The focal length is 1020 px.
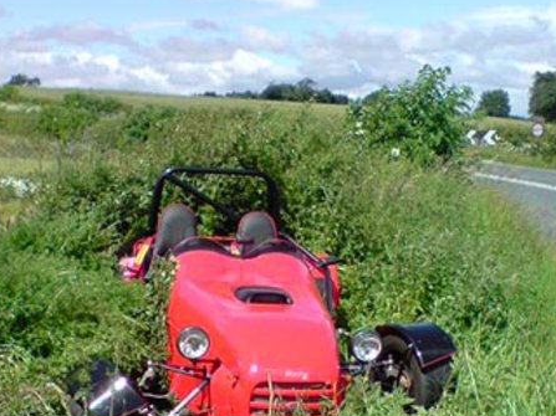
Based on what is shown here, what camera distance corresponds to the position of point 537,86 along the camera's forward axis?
60.5 m

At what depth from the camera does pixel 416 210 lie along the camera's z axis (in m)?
10.2

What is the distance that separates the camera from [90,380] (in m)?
5.25

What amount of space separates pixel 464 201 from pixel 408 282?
4.30 metres

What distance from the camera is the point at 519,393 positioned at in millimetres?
5288

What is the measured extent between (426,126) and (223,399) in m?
10.8

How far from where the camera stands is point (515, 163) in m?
31.4

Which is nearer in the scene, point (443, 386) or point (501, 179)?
point (443, 386)

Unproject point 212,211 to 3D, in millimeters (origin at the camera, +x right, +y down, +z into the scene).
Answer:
(-625, 35, 9660)

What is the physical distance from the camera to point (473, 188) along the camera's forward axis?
14412mm

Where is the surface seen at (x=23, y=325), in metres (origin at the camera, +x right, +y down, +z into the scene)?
(-1.62, 0.75, 6.42)

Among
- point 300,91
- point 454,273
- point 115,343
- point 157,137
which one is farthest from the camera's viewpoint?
point 300,91

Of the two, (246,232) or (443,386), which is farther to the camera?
(246,232)

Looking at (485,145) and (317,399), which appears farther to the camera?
(485,145)

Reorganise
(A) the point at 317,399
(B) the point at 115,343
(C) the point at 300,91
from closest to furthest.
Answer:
(A) the point at 317,399 < (B) the point at 115,343 < (C) the point at 300,91

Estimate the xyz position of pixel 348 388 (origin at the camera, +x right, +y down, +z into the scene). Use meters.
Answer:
(0.36, 0.91, 5.16)

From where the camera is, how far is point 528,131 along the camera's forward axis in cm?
4346

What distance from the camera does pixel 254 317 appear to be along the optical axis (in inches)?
219

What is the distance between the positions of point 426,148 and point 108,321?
940cm

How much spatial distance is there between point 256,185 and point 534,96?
53.5 m

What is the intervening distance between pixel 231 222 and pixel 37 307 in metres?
3.45

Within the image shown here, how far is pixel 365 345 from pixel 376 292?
7.75ft

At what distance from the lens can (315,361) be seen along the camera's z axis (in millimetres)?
5322
